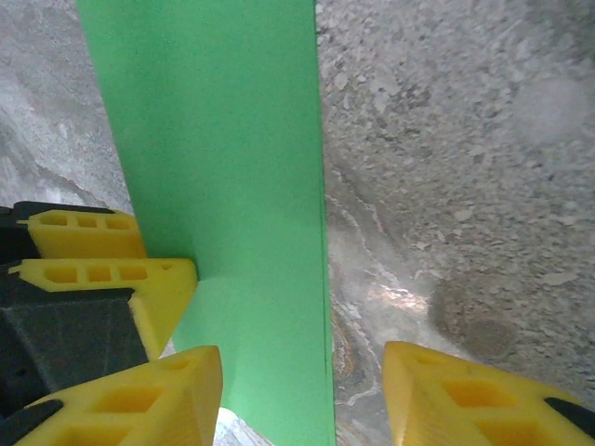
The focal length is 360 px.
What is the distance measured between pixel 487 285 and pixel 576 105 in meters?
0.042

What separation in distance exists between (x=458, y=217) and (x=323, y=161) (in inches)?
1.59

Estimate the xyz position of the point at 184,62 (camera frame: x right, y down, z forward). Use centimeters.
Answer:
(-3.9, -5.5, 12.4)

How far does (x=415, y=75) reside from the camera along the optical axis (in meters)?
0.082

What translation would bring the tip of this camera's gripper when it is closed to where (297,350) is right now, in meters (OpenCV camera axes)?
(-0.001, 0.014, 0.047)

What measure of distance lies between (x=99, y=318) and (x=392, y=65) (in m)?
0.118

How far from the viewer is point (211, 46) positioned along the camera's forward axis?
4.57 inches

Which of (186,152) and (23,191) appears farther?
(23,191)

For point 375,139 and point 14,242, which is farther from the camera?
point 14,242

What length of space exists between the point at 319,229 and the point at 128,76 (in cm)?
9.8

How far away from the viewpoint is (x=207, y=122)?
0.421 feet

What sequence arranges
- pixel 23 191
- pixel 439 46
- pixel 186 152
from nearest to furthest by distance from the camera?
pixel 439 46 < pixel 186 152 < pixel 23 191

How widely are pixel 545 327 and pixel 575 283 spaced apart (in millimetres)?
13

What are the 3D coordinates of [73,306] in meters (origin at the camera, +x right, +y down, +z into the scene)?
(-0.071, 0.026, 0.114)

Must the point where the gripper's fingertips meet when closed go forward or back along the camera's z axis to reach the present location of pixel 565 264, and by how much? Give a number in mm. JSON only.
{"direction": "back", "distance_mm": 19}

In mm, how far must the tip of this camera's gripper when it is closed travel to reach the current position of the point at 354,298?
29

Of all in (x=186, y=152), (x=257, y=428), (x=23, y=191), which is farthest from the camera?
(x=23, y=191)

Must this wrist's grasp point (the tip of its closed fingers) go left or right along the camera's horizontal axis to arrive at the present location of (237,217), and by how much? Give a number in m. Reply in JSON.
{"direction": "left", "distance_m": 0.024}

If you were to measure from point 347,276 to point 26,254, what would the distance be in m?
0.129

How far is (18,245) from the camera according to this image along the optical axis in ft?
0.467

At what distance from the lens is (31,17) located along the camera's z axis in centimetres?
21.1

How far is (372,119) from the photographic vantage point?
0.303 ft

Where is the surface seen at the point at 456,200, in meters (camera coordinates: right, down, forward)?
(0.037, -0.005, 0.085)

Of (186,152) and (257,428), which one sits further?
(257,428)

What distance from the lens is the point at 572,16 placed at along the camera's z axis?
62 mm

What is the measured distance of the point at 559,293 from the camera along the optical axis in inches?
3.01

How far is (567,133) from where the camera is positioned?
67 mm
